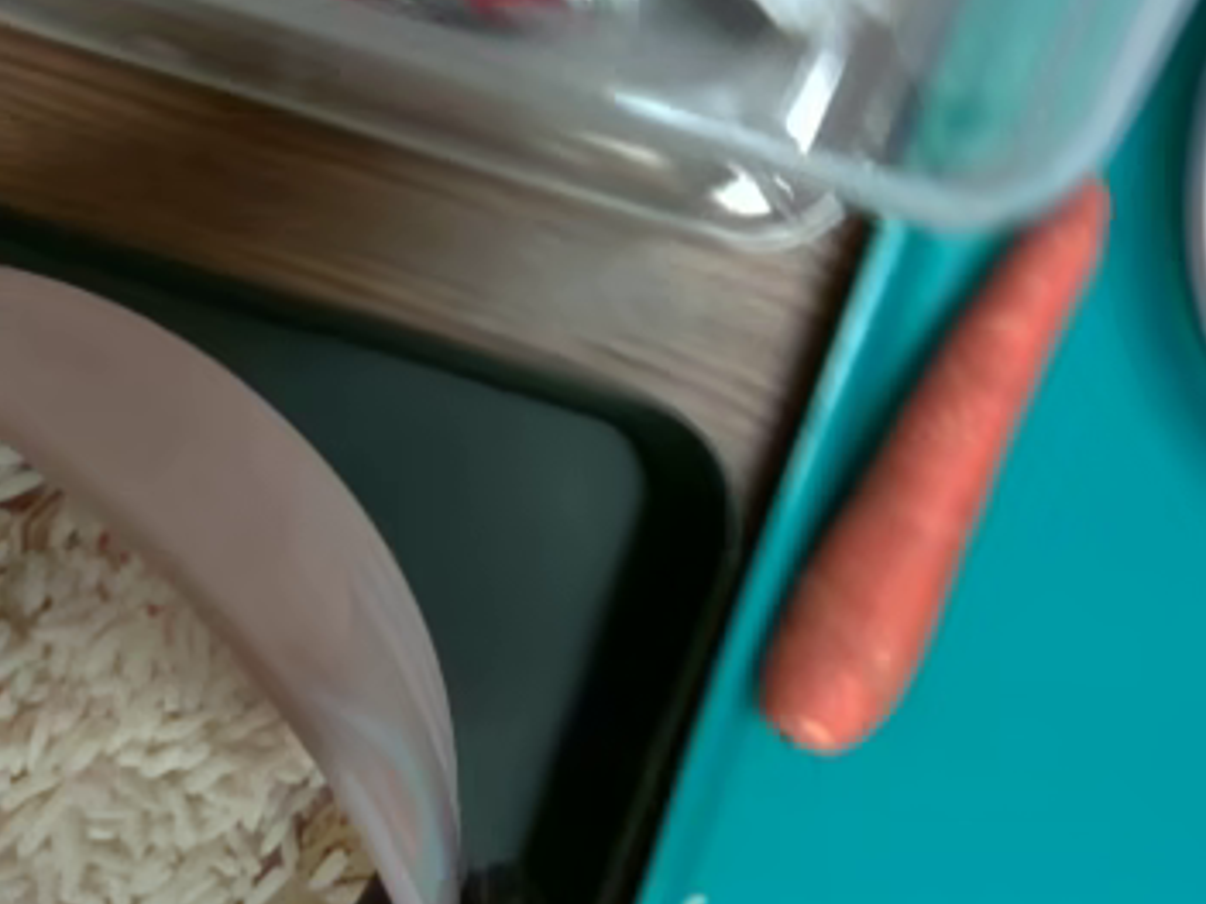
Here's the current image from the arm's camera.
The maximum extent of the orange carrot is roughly 0.118 meters.
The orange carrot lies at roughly 0.231 meters from the camera.
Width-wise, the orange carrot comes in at 0.023 meters.
